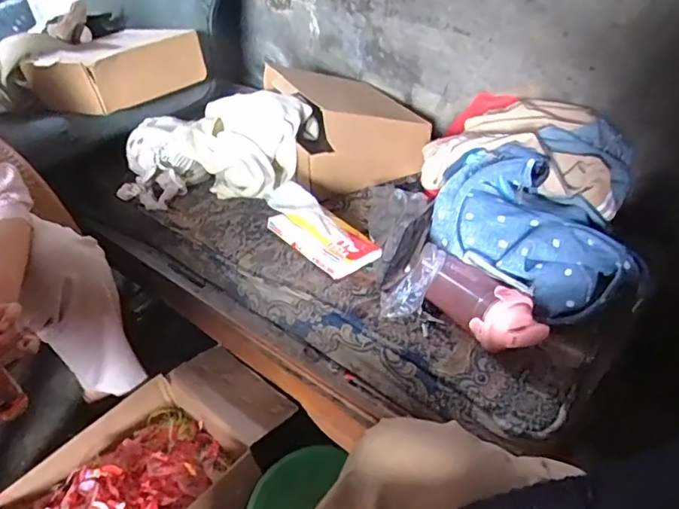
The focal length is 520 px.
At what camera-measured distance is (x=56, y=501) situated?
83.5cm

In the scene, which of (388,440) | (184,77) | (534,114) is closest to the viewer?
(388,440)

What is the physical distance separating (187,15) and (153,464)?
0.866 m

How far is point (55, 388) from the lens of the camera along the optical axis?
3.311 ft

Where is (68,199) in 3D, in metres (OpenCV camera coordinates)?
(-0.522, -0.106, 1.005)

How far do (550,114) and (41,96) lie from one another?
96.4 centimetres

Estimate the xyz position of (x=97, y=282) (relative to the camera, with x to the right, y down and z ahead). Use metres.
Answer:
(-0.359, 0.042, 0.775)

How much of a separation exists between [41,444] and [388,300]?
28.33 inches

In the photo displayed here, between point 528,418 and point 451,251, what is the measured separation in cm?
26.9

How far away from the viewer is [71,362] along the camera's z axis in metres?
0.866

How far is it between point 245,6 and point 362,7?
13.17 inches

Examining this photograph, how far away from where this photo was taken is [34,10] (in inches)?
70.44

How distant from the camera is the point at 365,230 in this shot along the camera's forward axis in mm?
891

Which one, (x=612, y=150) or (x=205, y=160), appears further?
(x=205, y=160)

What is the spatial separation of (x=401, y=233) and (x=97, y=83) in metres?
0.585

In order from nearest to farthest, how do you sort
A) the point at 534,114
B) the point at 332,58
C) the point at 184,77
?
the point at 534,114 → the point at 184,77 → the point at 332,58

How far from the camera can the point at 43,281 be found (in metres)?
0.733

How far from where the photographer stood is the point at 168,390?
37.83 inches

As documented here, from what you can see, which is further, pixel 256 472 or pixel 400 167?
pixel 400 167

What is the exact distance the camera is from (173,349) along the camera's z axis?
1154 millimetres

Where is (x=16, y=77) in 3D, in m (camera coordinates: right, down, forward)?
(-0.641, -0.351, 1.038)

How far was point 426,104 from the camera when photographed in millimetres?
1068

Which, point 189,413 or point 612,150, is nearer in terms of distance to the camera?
point 612,150
